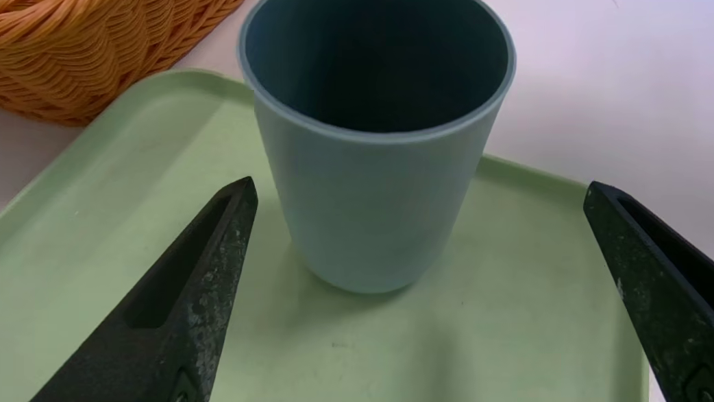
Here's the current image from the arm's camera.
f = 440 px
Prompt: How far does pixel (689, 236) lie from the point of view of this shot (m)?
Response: about 0.206 m

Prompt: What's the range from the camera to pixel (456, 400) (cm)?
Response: about 16.3 cm

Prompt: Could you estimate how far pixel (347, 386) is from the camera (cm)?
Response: about 16.6 cm

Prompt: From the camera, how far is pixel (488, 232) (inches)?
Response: about 8.0 in

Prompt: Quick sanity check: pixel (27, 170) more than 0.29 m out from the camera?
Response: no

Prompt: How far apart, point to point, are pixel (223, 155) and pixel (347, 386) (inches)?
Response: about 5.1 in

